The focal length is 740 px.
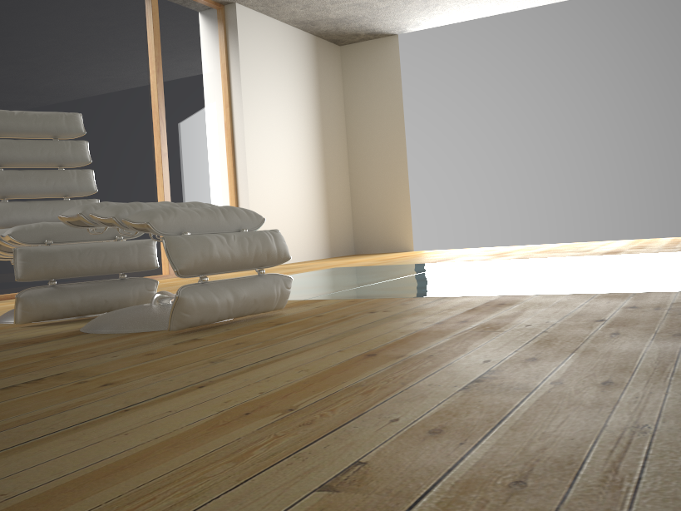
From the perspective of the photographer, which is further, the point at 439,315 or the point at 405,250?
the point at 405,250

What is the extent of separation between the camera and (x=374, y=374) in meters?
1.42

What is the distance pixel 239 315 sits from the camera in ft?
7.98

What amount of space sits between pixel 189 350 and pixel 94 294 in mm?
1169

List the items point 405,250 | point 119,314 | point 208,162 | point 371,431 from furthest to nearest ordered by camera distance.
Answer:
point 405,250, point 208,162, point 119,314, point 371,431

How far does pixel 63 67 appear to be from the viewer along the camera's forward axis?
503cm

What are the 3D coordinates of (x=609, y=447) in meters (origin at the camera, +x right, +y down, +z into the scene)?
(0.32, 0.23, 0.89)

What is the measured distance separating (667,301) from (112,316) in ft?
5.79

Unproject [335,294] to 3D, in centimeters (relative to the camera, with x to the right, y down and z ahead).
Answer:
(-2, 17, 330)

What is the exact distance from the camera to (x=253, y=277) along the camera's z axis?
8.28 ft

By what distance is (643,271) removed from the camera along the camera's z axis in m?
3.35

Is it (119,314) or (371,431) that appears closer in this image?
(371,431)

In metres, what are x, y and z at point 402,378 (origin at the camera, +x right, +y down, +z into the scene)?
(0.11, 0.22, 1.37)

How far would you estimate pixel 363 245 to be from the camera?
28.1 ft

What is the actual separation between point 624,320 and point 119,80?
4.59 m

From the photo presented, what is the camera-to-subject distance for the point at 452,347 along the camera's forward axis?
5.47 ft

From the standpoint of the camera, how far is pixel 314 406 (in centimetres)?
119

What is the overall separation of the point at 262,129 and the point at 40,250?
439cm

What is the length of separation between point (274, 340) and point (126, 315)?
2.44 feet

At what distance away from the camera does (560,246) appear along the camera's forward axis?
6756 millimetres

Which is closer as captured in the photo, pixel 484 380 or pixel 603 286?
pixel 484 380

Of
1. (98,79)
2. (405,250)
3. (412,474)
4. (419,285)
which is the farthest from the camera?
(405,250)

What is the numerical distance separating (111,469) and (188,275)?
1.36 m
